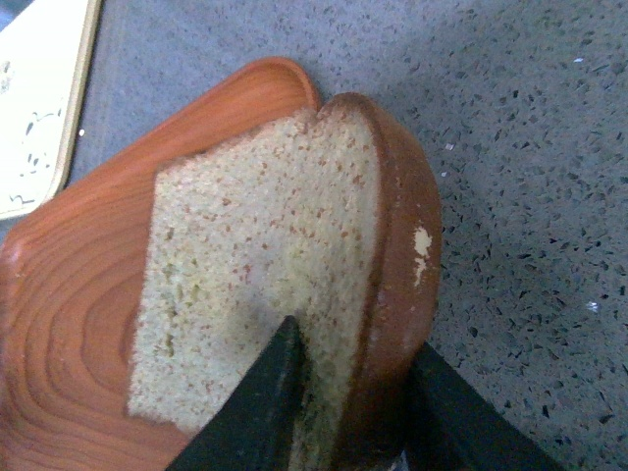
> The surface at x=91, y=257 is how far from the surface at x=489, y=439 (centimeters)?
24 cm
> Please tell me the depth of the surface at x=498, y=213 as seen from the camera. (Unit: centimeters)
11 cm
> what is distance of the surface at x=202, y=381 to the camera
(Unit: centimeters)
13 cm
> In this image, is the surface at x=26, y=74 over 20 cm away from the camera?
yes
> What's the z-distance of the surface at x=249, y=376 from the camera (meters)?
0.08 m
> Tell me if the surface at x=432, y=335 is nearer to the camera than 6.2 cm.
no
